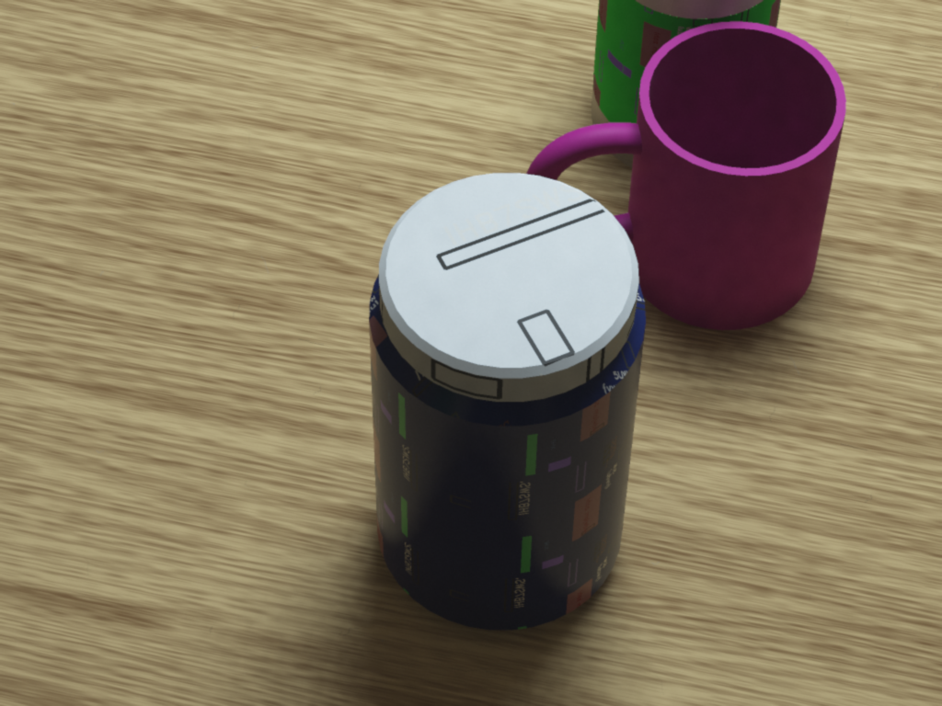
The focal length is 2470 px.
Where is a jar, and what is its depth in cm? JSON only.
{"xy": [504, 398], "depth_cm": 66.0}
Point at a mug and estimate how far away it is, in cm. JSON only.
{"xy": [709, 212], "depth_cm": 78.2}
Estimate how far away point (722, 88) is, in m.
0.82
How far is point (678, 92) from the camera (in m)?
0.82
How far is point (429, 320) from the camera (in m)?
0.66
